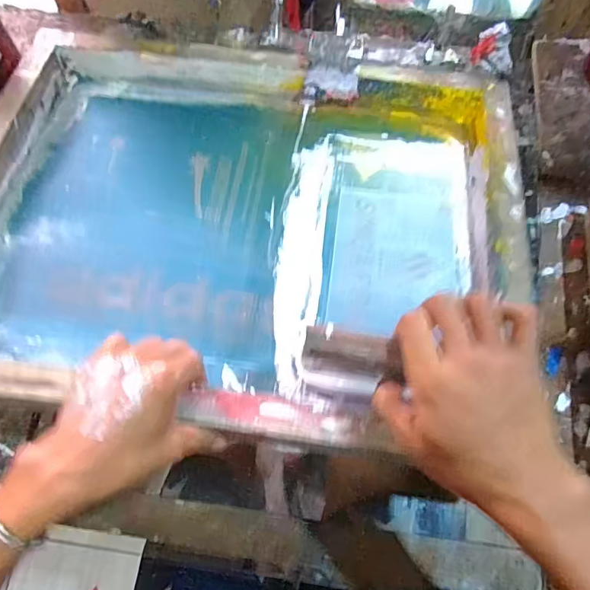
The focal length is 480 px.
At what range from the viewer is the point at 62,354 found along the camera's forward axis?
0.428m

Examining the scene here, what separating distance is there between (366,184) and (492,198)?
13.0 centimetres

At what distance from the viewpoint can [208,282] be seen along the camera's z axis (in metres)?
0.478

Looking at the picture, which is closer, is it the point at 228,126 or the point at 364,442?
the point at 364,442

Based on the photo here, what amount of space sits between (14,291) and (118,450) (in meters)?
0.252

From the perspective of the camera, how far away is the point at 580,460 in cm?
47.6

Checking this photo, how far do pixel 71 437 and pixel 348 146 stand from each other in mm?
430

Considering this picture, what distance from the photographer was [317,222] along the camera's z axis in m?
0.520

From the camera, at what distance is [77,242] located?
500 millimetres

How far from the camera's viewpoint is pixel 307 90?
23.30 inches

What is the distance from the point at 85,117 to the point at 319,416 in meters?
0.460

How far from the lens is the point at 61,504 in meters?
0.283

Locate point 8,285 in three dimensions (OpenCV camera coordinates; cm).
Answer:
(-27.9, -0.8, 46.7)

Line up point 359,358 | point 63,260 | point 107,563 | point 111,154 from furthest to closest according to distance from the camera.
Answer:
point 107,563 > point 111,154 > point 63,260 > point 359,358

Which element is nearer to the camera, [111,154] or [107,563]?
[111,154]

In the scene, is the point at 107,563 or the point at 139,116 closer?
the point at 139,116

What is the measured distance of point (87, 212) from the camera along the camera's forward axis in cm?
52.0

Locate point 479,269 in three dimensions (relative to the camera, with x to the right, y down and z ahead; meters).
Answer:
(0.183, -0.022, 0.490)

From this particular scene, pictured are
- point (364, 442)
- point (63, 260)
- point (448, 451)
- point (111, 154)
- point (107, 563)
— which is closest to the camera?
point (448, 451)

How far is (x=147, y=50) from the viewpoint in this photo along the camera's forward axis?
23.10 inches

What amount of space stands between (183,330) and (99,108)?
0.319m

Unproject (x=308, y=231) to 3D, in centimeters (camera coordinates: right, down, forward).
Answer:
(1.4, -6.4, 51.4)

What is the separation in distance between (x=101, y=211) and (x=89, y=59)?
8.31 inches
